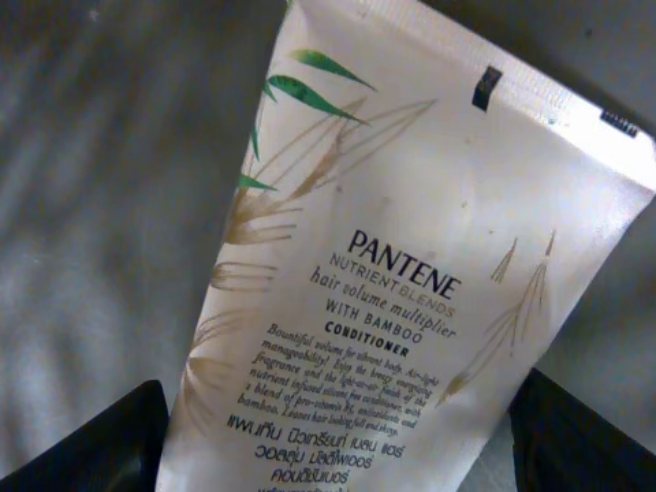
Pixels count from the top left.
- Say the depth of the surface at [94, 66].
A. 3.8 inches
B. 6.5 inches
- A
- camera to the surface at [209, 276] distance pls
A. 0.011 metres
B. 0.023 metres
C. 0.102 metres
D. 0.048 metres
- C
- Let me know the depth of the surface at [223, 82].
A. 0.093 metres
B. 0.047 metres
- A
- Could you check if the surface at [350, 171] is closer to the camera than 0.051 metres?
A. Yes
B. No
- B
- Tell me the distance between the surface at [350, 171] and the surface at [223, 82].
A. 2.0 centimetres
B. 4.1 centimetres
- B
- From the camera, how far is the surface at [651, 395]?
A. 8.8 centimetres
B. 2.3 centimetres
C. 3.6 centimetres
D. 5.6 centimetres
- A
